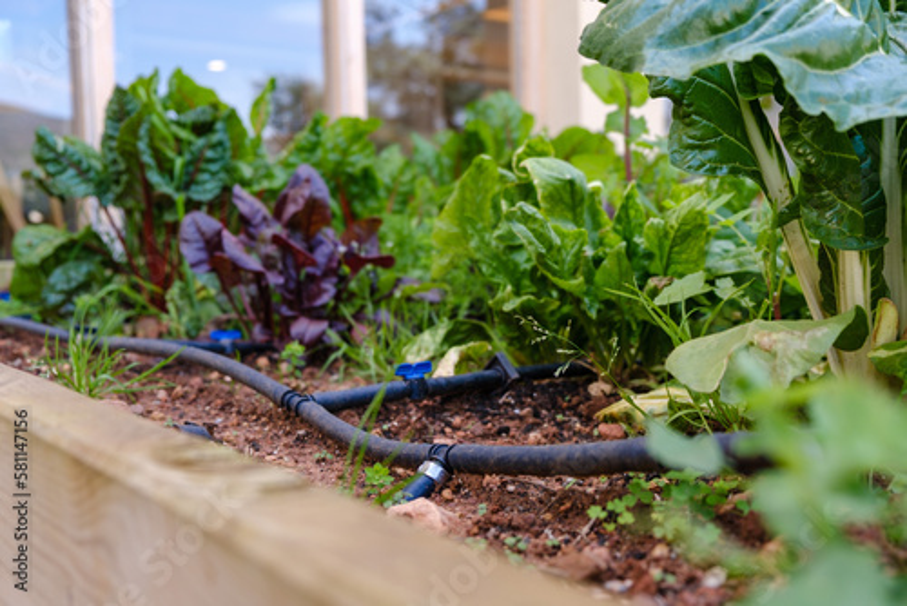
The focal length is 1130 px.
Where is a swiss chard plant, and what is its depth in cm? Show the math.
Pixel: (583, 260)
Edges: (434, 234), (764, 296)
Span in pixels = √((764 − 434)² + (296 − 234)²) = 336 px
Real span ≈ 29.7 cm
Distance = focal length × real span ÷ span in pixels = 1130 × 29.7 ÷ 336 = 99.9 cm
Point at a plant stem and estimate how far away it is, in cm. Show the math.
Pixel: (782, 200)
Edges: (731, 69), (837, 371)
Span in pixels = √((837 − 731)² + (371 − 69)²) = 320 px
Real span ≈ 22.6 cm
Distance = focal length × real span ÷ span in pixels = 1130 × 22.6 ÷ 320 = 79.8 cm
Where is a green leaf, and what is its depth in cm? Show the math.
Pixel: (760, 347)
Edges: (668, 369), (853, 320)
Span in pixels = √((853 − 668)² + (369 − 320)²) = 191 px
Real span ≈ 12.0 cm
Distance = focal length × real span ÷ span in pixels = 1130 × 12.0 ÷ 191 = 71.0 cm
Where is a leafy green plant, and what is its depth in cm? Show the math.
Pixel: (153, 171)
Edges: (107, 218), (263, 93)
Span in pixels = √((263 − 107)² + (218 − 93)²) = 200 px
Real span ≈ 23.6 cm
Distance = focal length × real span ÷ span in pixels = 1130 × 23.6 ÷ 200 = 133.3 cm
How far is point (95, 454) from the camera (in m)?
0.59
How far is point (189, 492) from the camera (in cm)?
53.9
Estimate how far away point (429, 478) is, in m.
0.76
